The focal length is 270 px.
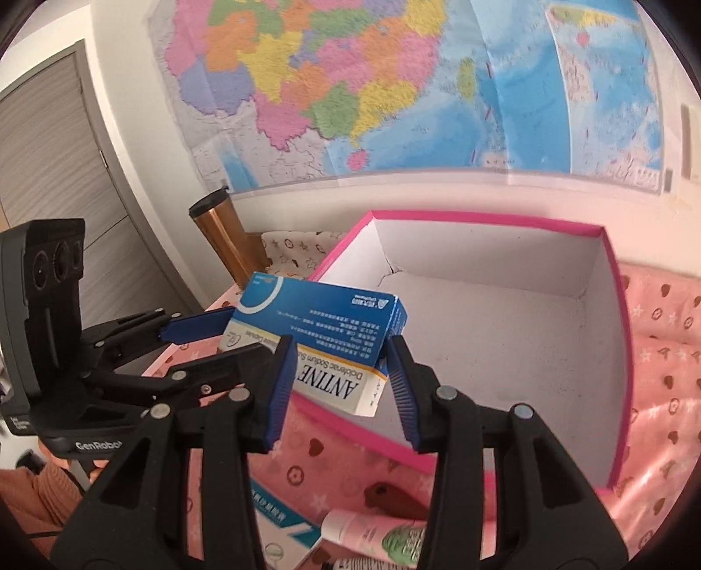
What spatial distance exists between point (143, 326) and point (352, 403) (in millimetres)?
139

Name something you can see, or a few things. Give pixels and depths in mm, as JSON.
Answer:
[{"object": "pink box", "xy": [495, 324], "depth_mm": 264}]

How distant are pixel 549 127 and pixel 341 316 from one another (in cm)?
27.1

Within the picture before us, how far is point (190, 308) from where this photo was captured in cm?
136.6

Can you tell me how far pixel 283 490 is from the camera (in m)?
0.195

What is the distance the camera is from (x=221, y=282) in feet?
3.594

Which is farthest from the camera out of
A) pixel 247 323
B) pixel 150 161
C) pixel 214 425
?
pixel 150 161

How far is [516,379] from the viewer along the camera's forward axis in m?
0.206

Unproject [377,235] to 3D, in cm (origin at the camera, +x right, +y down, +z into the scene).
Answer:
(5.0, -5.3, 35.9)

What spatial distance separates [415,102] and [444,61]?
0.207ft

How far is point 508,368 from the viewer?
0.218 m

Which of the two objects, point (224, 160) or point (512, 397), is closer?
point (512, 397)

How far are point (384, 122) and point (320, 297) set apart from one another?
0.253m

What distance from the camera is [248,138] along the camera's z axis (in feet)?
1.433

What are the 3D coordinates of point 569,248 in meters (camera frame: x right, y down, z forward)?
(0.239, -0.028, 0.204)

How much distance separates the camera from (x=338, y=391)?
11.6 centimetres

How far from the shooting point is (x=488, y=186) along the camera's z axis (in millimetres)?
264

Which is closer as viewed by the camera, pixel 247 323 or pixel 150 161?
pixel 247 323
